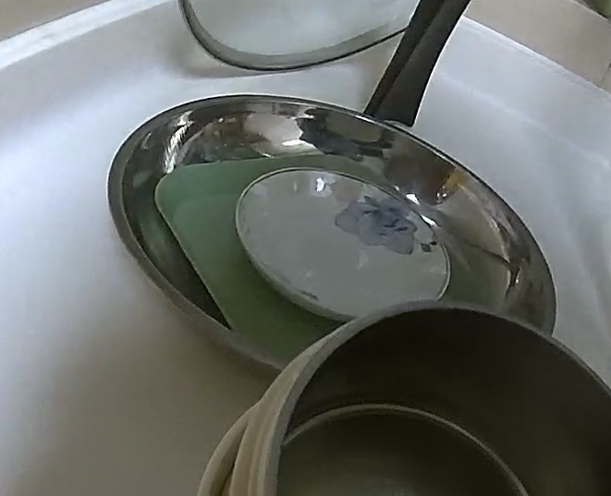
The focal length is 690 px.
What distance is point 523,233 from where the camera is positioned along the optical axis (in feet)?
1.152

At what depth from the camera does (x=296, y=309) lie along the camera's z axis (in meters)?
0.289

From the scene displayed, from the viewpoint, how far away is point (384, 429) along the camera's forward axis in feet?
0.627

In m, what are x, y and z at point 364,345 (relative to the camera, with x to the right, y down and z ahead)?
(0.015, 0.024, 0.167)

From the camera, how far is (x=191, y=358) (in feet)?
0.876

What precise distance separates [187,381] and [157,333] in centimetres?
2.6

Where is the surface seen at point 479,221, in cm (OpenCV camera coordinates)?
(9.1, -1.6, 35.4)

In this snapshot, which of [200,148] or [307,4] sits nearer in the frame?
[200,148]

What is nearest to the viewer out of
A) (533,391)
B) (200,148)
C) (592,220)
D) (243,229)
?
(533,391)

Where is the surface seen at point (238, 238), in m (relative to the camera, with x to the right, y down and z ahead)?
(-0.029, -0.004, 0.302)

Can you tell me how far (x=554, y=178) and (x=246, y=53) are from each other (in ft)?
0.812

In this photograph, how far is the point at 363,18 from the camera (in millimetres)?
566

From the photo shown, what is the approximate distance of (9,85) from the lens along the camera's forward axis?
0.314 meters

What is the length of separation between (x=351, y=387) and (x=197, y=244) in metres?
0.137

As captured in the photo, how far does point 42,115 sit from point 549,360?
0.289 m

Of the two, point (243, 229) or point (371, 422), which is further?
point (243, 229)

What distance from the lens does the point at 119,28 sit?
0.383 meters

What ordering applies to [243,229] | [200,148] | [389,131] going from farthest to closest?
[389,131] > [200,148] > [243,229]

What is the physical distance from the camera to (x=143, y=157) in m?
0.312

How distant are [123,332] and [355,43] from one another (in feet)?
1.192

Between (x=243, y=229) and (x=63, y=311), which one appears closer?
(x=63, y=311)

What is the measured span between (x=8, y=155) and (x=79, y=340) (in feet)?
0.424

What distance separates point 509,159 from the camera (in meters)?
0.507
